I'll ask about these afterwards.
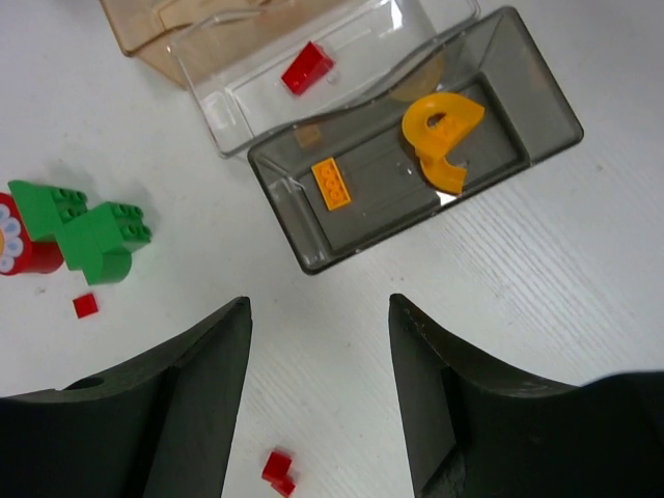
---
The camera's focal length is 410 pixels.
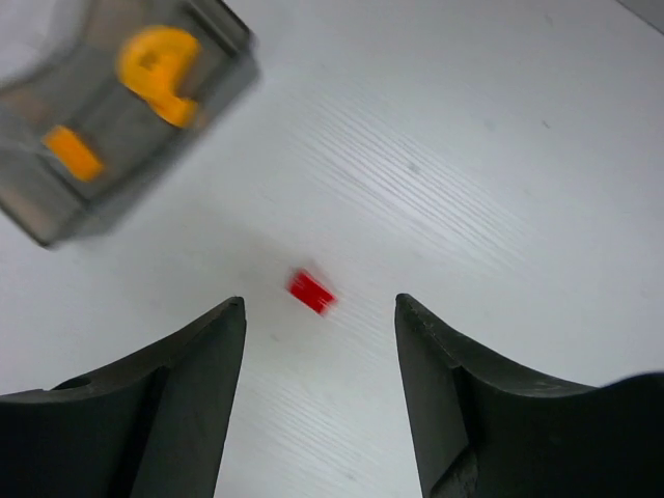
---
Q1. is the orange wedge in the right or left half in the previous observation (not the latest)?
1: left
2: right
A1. 2

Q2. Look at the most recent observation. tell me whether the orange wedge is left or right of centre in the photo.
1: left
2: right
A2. 1

